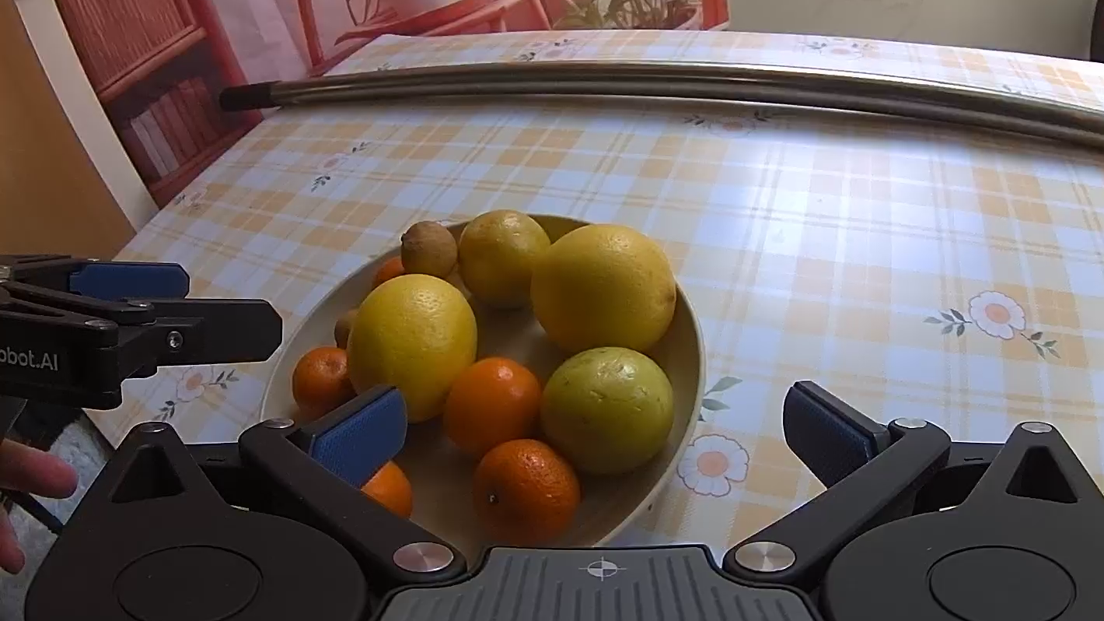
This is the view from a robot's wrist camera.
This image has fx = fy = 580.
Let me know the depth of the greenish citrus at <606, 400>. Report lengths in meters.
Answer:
0.188
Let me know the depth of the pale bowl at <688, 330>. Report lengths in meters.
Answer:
0.225
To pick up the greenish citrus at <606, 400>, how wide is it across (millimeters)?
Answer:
46
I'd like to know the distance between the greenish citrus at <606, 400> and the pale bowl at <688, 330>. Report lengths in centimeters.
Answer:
5.3
